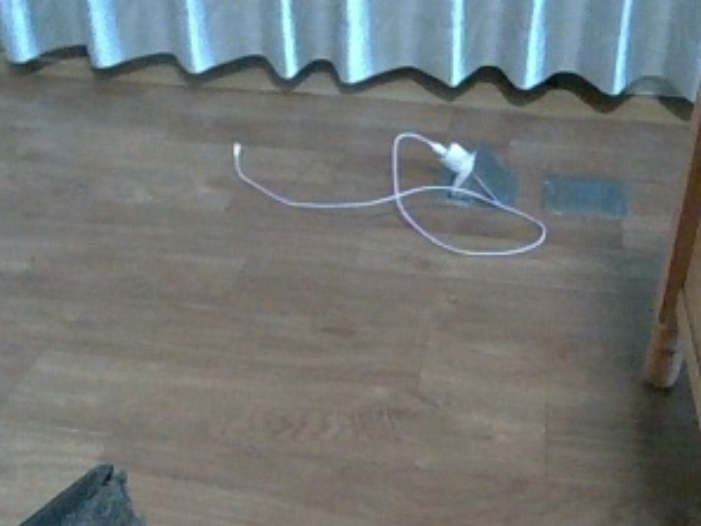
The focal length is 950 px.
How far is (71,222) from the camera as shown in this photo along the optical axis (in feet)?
4.166

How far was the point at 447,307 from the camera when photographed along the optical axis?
43.22 inches

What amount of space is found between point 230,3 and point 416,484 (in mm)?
1047

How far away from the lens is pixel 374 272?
115.9 cm

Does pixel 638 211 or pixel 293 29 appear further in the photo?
pixel 293 29

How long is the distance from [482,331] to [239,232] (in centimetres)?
36.8

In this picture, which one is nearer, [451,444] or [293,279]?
[451,444]

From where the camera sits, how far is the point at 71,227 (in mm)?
1257

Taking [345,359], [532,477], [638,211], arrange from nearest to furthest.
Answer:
[532,477] → [345,359] → [638,211]

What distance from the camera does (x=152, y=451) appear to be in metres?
0.899

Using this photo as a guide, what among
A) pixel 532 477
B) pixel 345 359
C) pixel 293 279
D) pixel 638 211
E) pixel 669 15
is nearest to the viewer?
pixel 532 477

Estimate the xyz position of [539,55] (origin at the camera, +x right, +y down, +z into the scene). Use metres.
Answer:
(0.318, -0.347, 1.580)

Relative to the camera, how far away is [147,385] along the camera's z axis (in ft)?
3.216

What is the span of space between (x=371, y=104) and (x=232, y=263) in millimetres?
554

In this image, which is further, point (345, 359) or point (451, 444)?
point (345, 359)

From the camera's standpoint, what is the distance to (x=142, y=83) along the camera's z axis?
5.575 ft

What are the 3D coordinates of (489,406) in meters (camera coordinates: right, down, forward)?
(0.142, 0.147, 0.943)

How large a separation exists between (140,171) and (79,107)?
28.1 centimetres

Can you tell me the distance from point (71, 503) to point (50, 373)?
95.7cm

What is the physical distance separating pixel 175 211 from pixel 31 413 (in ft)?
1.383

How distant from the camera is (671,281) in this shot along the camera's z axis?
2.934 feet

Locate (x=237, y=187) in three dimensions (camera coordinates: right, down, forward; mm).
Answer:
(-158, -105, 1361)

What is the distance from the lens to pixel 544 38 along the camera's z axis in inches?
61.88
